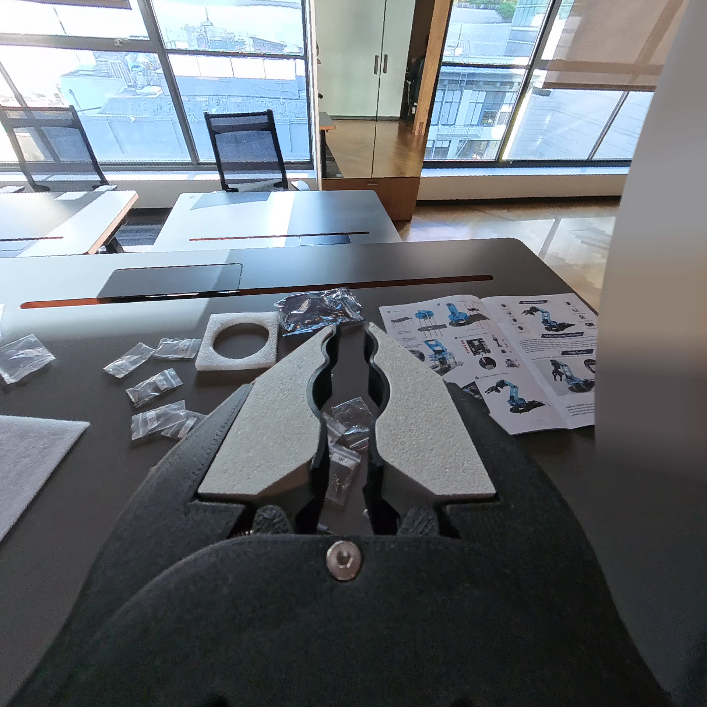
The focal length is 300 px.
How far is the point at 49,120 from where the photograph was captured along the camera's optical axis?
1828 millimetres

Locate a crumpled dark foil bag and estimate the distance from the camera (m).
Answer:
(319, 310), 0.522 m

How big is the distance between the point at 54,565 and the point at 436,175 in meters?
3.804

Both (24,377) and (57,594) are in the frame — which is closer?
(57,594)

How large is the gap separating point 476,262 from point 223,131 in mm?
2108

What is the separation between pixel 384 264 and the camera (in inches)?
26.26

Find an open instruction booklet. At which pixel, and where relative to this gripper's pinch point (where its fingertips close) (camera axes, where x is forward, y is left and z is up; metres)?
(493, 355), offset (0.329, -0.229, -0.018)

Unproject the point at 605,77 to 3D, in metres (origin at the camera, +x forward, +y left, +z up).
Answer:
(2.896, -2.464, 2.691)

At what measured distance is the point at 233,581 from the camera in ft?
0.157

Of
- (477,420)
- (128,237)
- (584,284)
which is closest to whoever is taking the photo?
(477,420)

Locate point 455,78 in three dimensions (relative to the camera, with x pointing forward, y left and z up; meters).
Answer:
(2.865, -0.987, 2.652)

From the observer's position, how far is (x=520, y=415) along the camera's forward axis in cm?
41.1

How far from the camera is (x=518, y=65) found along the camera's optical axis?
286.4 cm

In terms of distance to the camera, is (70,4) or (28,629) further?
(70,4)

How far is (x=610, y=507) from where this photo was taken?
1.119 ft

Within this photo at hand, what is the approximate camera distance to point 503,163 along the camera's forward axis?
350.1cm

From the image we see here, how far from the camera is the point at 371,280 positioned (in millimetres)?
622

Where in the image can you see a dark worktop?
[516, 264]

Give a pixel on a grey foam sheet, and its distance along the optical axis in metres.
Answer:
[30, 452], 0.352 metres

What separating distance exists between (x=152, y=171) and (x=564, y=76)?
4.124 m

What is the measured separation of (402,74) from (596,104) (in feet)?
8.224
